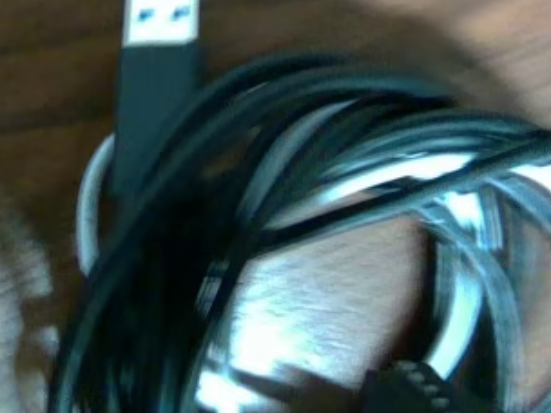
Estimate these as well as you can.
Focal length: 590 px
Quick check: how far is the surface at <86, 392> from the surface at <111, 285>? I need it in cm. 2.0
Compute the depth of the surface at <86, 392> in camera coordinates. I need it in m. 0.101
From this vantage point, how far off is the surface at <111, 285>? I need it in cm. 9.9
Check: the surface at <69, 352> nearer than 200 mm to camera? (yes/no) Yes
